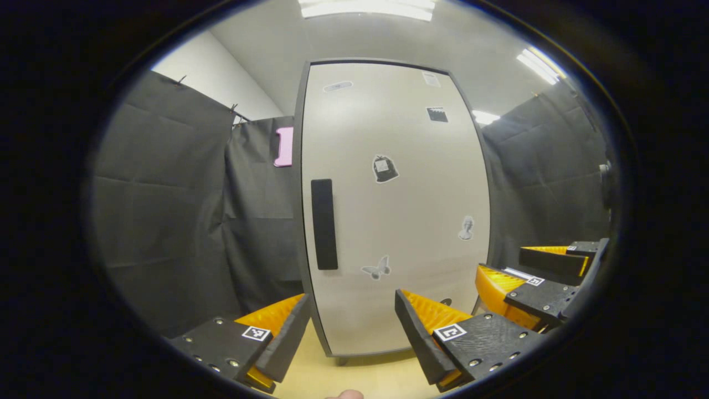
1. Estimate the camera's range to point (394, 160). Use mm.
That's 291 millimeters.
2. In the actual world, point (286, 327) is how far from point (368, 276)? Use mm.
Close to 218 millimeters.
3. Work out how far point (277, 301) is from the camera's viewpoint. Use mm.
849 millimeters.
4. From where this photo was taken, how far away is point (368, 276)? Use mm.
The camera is 279 millimeters from point (368, 276).
5. what depth is point (431, 165) at
Use mm.
I'd say 295 millimeters.
6. From this vantage point, how far off is point (436, 131)? Use mm.
The depth is 301 millimeters.
